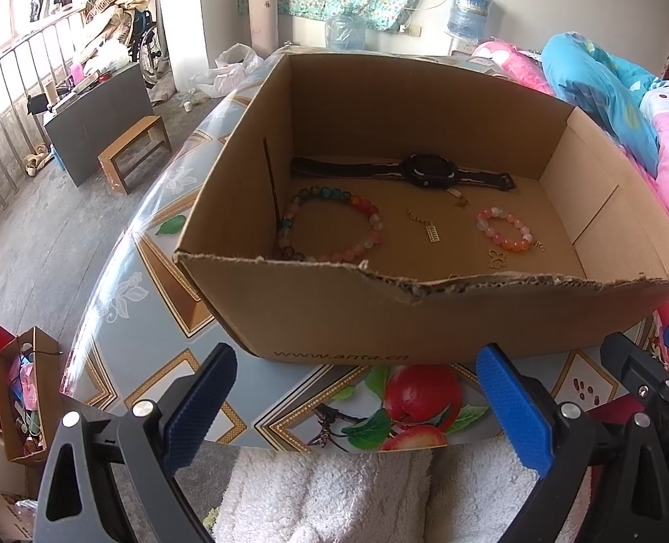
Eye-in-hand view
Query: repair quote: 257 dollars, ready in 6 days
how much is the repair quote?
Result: the repair quote is 257 dollars.
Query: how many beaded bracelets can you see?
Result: two beaded bracelets
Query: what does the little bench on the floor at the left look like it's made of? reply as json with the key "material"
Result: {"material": "wood"}
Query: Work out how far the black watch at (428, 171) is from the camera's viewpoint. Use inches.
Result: Around 10.4 inches
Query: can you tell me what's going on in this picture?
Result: a two-fingered gripper is facing an open box holding a black watch, beaded bracelets and small gold-coloured jewellery pieces, set on a table with a patterned cover.
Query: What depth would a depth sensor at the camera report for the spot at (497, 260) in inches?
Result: Around 8.8 inches
